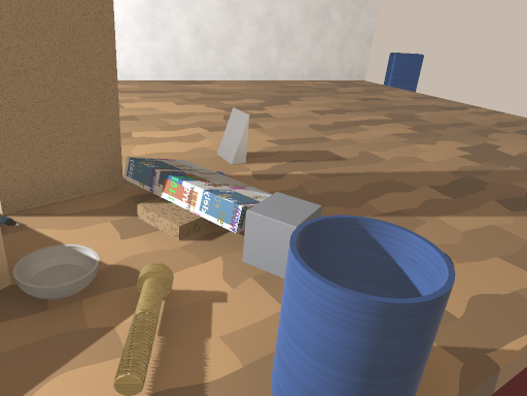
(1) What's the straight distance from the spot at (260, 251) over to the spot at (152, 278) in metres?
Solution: 0.093
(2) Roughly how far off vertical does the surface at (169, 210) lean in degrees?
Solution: 90
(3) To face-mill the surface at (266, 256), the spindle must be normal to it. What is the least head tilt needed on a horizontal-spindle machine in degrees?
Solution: 0
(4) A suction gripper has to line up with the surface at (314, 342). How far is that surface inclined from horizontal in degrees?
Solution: 90
